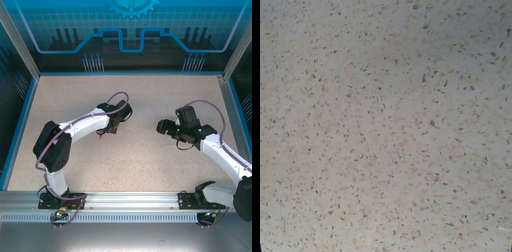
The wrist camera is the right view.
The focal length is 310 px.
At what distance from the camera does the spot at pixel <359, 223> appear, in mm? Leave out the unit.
236
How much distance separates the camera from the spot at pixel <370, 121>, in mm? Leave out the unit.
235
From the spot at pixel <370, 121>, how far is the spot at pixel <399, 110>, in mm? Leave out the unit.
25
